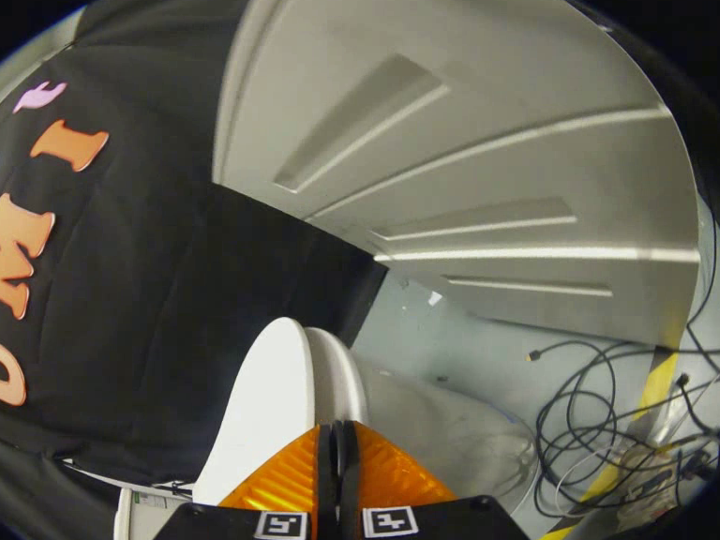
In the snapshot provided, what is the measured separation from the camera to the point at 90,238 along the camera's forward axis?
2.188 feet

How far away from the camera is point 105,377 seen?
2.389ft

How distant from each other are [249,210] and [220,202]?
100 mm

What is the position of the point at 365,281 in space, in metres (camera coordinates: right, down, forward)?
(0.020, 0.052, 1.197)

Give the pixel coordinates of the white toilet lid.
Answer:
[271, 397]

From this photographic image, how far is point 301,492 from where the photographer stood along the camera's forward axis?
7.4 cm

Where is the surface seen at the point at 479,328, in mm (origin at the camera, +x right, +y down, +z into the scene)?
(258, 137, 613)

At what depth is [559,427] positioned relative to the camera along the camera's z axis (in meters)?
0.357

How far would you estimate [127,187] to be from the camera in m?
0.712

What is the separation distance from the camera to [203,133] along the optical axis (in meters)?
0.802

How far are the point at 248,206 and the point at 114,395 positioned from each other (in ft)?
3.003

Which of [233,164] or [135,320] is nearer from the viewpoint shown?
[233,164]

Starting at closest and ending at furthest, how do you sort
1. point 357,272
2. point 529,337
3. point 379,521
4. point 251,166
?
point 379,521, point 251,166, point 529,337, point 357,272

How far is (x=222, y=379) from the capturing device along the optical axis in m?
0.966

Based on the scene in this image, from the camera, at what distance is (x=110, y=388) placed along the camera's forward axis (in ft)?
2.423

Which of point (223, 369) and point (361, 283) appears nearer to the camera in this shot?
point (223, 369)

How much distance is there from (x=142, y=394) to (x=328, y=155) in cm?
113.2

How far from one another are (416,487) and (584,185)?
0.164 m
